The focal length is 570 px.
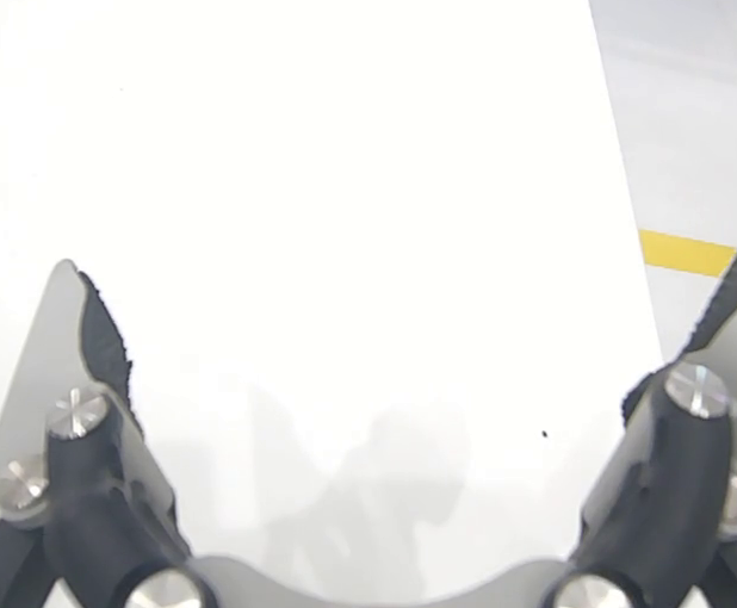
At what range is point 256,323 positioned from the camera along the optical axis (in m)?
0.23

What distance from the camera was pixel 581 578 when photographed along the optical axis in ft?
0.20

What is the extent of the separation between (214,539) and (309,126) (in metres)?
0.19

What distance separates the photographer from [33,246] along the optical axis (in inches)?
9.06

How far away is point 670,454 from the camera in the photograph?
74 mm

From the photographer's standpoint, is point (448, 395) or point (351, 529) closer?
point (351, 529)

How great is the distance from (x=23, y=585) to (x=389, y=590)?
13.2 cm

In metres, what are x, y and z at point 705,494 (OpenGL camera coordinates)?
(0.042, -0.024, -0.072)

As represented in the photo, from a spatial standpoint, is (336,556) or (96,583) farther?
(336,556)

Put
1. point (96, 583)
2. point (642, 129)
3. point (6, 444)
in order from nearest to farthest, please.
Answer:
point (96, 583), point (6, 444), point (642, 129)

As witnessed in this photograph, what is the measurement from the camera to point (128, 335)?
0.22 m

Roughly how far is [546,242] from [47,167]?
0.749 feet

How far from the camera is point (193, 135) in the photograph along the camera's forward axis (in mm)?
267

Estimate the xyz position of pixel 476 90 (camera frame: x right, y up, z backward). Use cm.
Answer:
(6.1, 11.9, -30.9)

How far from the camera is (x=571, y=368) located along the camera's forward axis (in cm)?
23.6

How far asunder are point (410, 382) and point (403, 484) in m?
0.04

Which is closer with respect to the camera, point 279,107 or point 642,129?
point 279,107

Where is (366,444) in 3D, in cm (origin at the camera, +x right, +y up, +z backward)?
(0.0, -5.0, -21.3)

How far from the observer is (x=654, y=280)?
120.2cm

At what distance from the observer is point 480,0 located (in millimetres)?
349

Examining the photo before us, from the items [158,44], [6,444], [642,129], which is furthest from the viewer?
[642,129]

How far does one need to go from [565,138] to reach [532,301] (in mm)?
108

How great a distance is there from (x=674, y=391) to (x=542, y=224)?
0.662 feet
